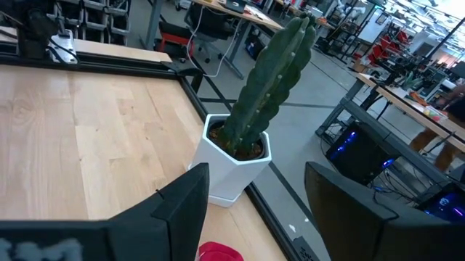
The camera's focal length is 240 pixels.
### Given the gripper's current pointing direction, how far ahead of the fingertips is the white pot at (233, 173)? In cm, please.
25.0 centimeters.

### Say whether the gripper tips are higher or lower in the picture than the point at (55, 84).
Lower.

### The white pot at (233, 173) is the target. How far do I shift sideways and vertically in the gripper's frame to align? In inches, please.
Left 0.4 inches, down 5.9 inches.

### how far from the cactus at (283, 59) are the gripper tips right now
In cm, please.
25.4 centimeters.

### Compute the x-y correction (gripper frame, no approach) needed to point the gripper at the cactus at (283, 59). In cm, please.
Right 5.9 centimeters, up 3.6 centimeters.

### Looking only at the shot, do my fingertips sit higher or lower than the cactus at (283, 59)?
Lower.

